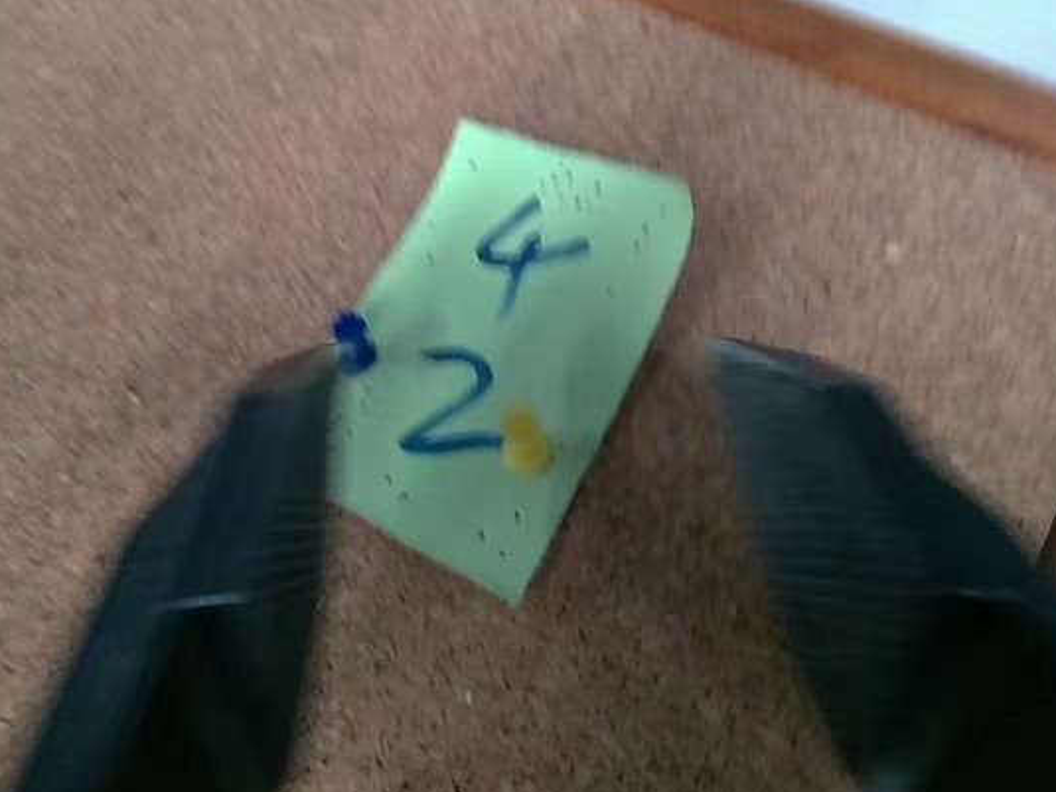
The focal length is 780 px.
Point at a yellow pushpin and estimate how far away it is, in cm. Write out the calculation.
Location: (524, 441)
Edges: (527, 409), (527, 473)
Apparent size = 473 − 409 = 64 px
Physical size ≈ 1.1 cm
Distance = focal length × physical size ÷ apparent size = 780 × 1.1 ÷ 64 = 13.4 cm
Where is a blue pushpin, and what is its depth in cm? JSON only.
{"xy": [352, 334], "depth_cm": 13.9}
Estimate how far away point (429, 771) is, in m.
0.109
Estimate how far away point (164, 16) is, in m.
0.195
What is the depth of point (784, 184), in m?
0.153
